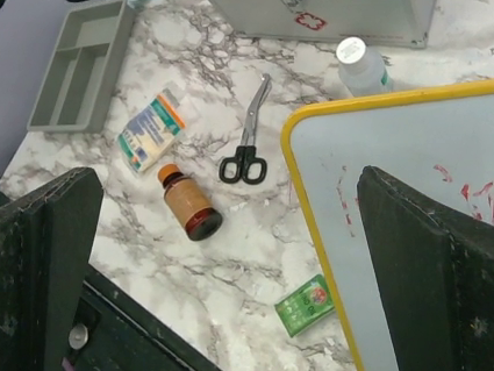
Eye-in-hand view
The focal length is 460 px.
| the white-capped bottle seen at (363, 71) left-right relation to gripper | right |
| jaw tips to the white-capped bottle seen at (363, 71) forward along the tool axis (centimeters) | 23.7 |
